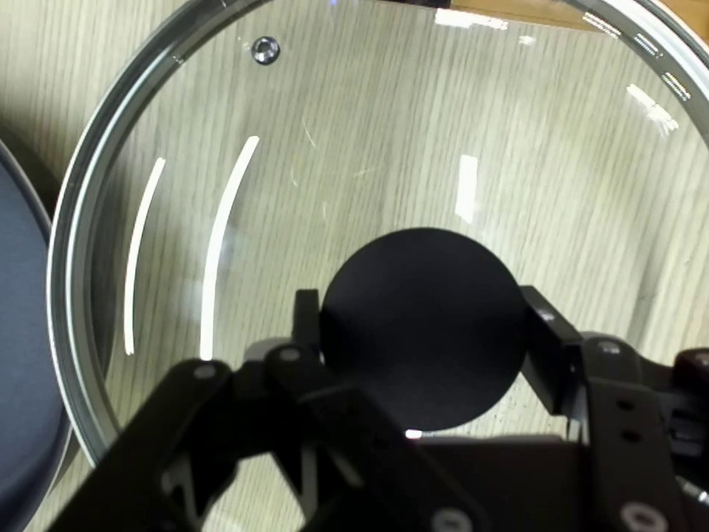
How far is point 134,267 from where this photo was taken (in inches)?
11.23

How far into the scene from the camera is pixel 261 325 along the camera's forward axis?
0.935ft

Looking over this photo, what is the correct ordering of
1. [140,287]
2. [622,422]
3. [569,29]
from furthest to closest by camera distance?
[140,287] > [569,29] > [622,422]

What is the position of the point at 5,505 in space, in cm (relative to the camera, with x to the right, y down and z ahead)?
(-19.0, 13.1, 28.3)

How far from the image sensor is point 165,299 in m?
0.286

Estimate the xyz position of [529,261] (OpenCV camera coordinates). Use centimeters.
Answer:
(8.7, -0.2, 27.6)

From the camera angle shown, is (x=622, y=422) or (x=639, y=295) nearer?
(x=622, y=422)

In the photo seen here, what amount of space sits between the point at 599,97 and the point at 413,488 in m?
0.248

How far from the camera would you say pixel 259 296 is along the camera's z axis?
0.931 feet

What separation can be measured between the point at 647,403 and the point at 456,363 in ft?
0.187

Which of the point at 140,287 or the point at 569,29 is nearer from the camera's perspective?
the point at 569,29

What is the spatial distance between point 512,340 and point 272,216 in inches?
6.35

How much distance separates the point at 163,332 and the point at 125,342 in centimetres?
2.3

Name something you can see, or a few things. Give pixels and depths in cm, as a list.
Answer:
- lid (355, 148): 27.4 cm
- knob (422, 326): 14.9 cm

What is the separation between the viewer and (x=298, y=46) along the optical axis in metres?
0.270

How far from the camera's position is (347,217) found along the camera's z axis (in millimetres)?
278

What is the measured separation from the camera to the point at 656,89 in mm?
266

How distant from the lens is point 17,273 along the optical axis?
0.284 metres
